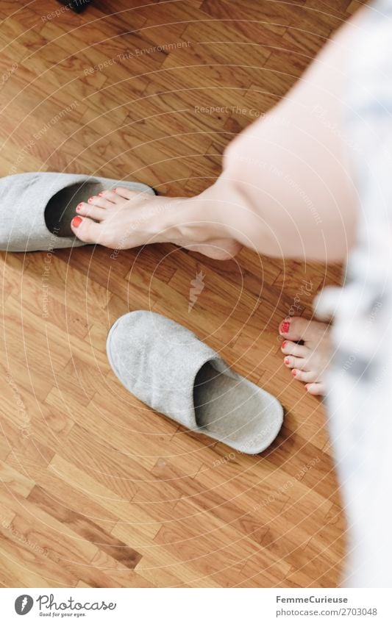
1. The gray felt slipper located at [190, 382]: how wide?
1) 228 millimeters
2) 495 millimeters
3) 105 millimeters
3
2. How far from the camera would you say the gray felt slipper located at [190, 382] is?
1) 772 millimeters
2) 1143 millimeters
2
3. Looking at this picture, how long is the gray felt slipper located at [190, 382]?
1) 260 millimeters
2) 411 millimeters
1
